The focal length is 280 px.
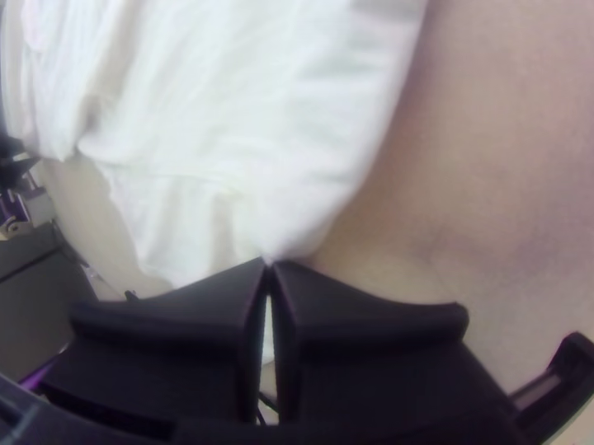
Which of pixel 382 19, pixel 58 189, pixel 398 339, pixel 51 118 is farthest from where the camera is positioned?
pixel 58 189

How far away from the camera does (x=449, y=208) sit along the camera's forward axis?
9.9 centimetres

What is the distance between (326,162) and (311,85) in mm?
28

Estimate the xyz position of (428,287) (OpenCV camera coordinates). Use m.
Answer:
(0.060, 0.031, 0.118)

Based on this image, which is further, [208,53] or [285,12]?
[208,53]

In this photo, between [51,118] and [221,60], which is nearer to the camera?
[221,60]

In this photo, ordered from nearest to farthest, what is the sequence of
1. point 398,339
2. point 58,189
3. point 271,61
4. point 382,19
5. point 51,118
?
point 398,339 → point 382,19 → point 271,61 → point 51,118 → point 58,189

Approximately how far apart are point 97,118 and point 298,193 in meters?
0.17

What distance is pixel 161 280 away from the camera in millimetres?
238

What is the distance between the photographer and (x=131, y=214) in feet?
0.61

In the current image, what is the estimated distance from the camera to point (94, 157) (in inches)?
6.95

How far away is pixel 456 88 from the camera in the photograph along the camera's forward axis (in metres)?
0.08

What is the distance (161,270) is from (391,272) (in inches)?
6.46

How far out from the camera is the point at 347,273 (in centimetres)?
13.4

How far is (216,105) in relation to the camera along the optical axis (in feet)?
0.38

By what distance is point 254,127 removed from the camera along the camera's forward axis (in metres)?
0.11

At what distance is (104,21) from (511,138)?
231mm

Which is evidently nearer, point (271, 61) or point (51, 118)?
point (271, 61)

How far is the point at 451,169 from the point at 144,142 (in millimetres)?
162

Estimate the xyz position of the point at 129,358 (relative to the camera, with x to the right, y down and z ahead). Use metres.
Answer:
(-0.026, 0.023, 0.036)

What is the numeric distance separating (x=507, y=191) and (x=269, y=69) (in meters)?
0.10

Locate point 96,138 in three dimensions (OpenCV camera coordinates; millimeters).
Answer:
(-154, -62, 172)

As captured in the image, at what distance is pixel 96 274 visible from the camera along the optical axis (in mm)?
392
